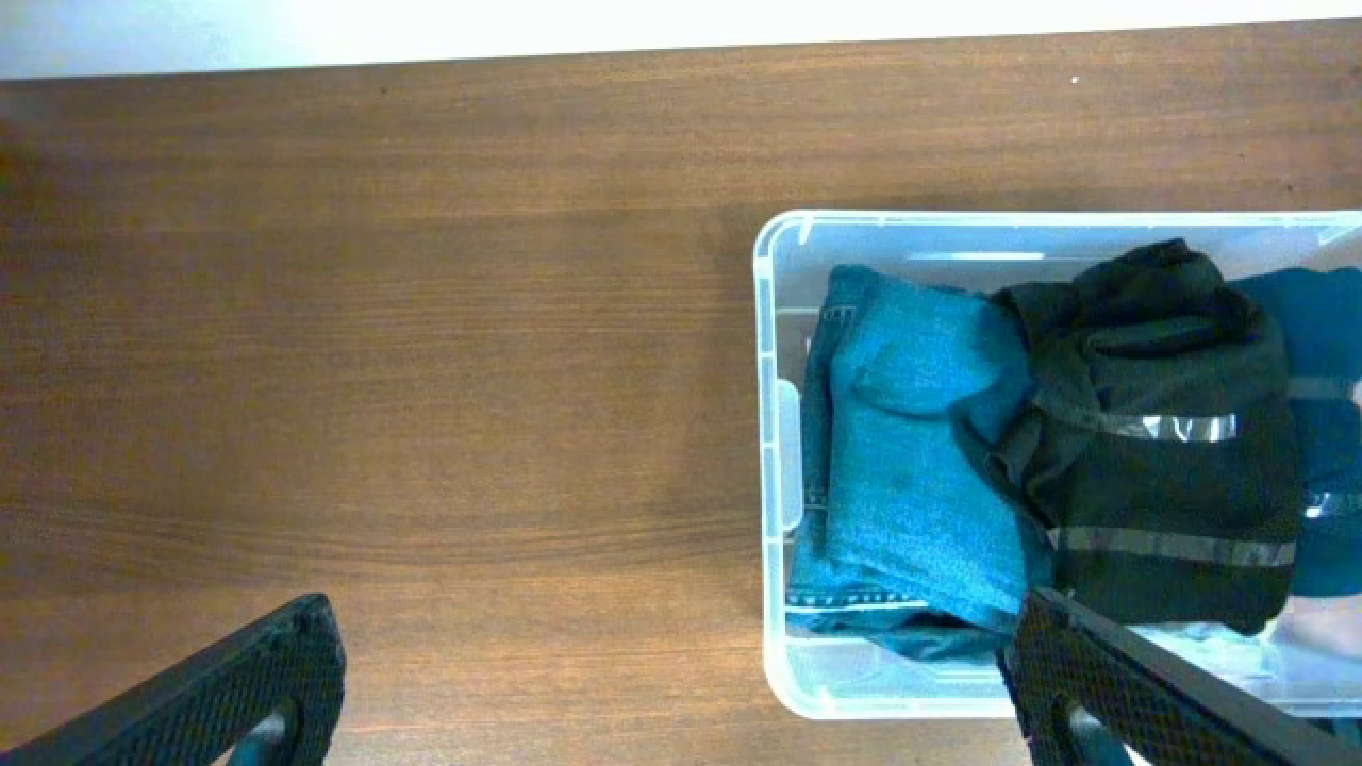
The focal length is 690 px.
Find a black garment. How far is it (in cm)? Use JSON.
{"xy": [1156, 343], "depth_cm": 37.3}
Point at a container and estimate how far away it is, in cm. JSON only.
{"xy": [975, 252], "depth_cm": 43.7}
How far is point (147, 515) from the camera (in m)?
0.502
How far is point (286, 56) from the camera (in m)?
0.572
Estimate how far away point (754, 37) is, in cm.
58.2
